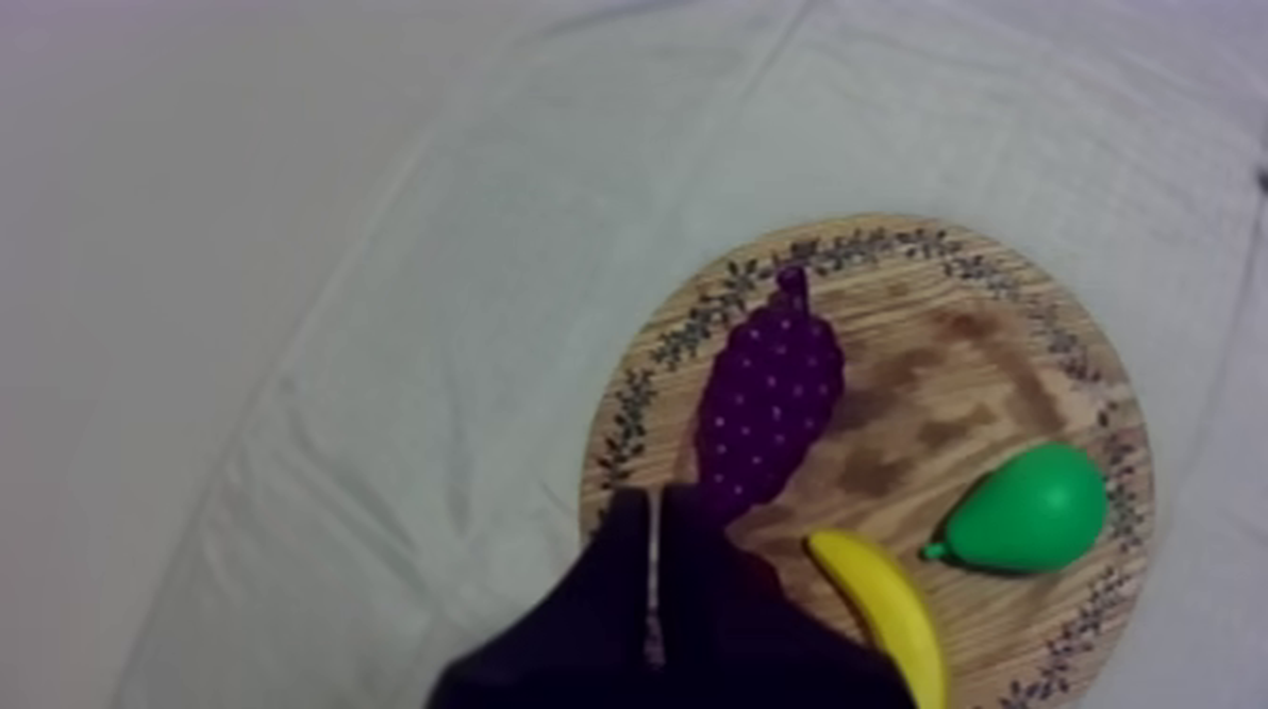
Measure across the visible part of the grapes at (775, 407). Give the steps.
Physical span ≈ 6.5 cm
Edge pixels: (714, 366), (819, 436)
Span in pixels = √((819 - 714)² + (436 - 366)²) = 126 px
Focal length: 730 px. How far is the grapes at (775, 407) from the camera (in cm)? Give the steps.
Depth = focal length · physical span / span in pixels = 730 · 6.5 / 126 = 37.7 cm
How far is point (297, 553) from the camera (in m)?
0.461
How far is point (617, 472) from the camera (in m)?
0.411
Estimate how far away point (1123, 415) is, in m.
0.341
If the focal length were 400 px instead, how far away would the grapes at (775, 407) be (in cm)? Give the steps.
Depth = focal length · physical span / span in pixels = 400 · 6.5 / 126 = 20.6 cm
